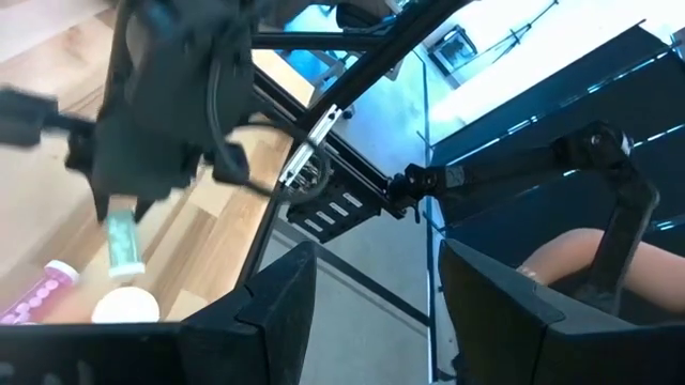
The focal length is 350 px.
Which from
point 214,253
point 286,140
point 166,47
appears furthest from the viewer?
point 286,140

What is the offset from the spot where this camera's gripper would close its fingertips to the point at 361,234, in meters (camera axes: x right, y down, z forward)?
(0.078, 0.205, 1.891)

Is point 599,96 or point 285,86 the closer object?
point 285,86

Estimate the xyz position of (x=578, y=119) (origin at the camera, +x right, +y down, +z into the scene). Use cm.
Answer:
(150.3, -49.6, 221.9)

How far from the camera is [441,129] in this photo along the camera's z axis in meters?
3.637

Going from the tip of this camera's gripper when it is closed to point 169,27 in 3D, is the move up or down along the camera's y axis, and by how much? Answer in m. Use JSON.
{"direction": "up", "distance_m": 0.104}

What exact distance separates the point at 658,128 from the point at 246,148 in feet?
7.441

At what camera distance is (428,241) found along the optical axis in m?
2.510

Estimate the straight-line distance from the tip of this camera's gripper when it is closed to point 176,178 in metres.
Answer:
0.193

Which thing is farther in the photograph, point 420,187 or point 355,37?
point 420,187

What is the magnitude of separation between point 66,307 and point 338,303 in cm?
141.4

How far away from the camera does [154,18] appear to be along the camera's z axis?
0.177 meters

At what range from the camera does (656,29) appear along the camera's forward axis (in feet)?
6.981

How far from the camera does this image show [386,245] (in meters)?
2.123

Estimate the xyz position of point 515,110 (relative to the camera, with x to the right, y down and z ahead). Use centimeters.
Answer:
(130.3, -65.6, 265.2)

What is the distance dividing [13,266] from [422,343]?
192.5 centimetres

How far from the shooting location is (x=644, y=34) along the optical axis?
7.089ft

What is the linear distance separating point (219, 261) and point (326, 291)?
49.35 inches

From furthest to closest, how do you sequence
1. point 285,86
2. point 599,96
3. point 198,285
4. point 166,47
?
point 599,96
point 285,86
point 198,285
point 166,47

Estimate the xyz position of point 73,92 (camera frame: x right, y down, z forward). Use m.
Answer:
(-0.308, -0.117, 0.387)

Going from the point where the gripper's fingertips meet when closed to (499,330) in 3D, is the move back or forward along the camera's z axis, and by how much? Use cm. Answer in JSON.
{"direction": "back", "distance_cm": 3.8}

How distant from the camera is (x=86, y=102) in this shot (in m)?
0.392

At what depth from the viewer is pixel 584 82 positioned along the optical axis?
7.562 feet

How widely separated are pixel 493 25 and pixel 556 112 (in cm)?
219.8

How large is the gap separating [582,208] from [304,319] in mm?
2270

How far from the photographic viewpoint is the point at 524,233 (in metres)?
2.106

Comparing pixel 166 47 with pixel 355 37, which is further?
pixel 355 37
